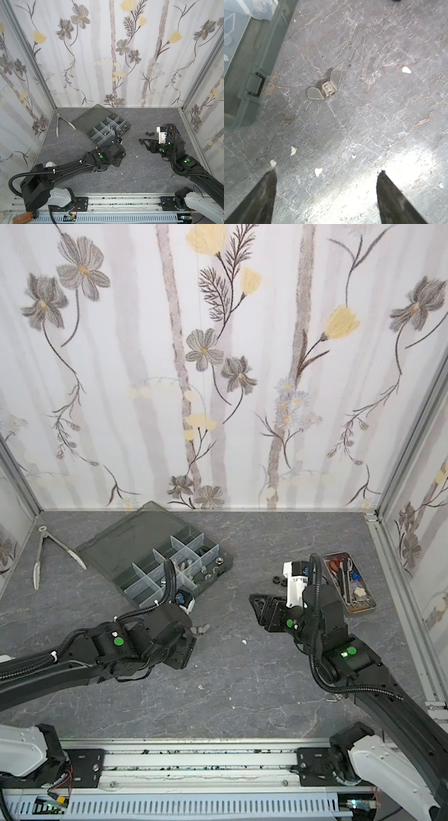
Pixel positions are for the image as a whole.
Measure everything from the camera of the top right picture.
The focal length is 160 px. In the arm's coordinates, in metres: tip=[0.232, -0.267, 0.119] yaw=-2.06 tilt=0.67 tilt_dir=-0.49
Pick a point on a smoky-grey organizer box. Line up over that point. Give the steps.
Smoky-grey organizer box: pixel (266, 50)
Spot straight below the gripper: (324, 150)
Error right in the image ≈ -0.069 m
Error up in the image ≈ 0.113 m
Image right, in the arm's axes = (cos(yaw), sin(yaw)) = (cos(-2.06), sin(-2.06)) = (-0.470, -0.883)
Image up, in the arm's axes = (-sin(yaw), cos(yaw)) = (0.883, -0.470)
Move = error right × image right + error up × image up = -0.069 × (-0.470, -0.883) + 0.113 × (0.883, -0.470) = (0.132, 0.008) m
New position = tip + move = (0.232, -0.267) + (0.132, 0.008) = (0.364, -0.259) m
Distance to move = √(0.132² + 0.008²) = 0.132 m
Lined up before the move (within 0.02 m)? 0.132 ≥ 0.02, so no
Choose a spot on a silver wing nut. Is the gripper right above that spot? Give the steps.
Silver wing nut: pixel (324, 88)
Spot straight below the gripper: (324, 150)
Error right in the image ≈ 0.001 m
Error up in the image ≈ 0.077 m
Image right, in the arm's axes = (cos(yaw), sin(yaw)) = (cos(-2.06), sin(-2.06)) = (-0.470, -0.883)
Image up, in the arm's axes = (-sin(yaw), cos(yaw)) = (0.883, -0.470)
Move = error right × image right + error up × image up = 0.001 × (-0.470, -0.883) + 0.077 × (0.883, -0.470) = (0.068, -0.037) m
New position = tip + move = (0.232, -0.267) + (0.068, -0.037) = (0.300, -0.304) m
Distance to move = √(0.068² + (-0.037)²) = 0.077 m
Lined up (within 0.02 m)? 0.077 ≥ 0.02, so no
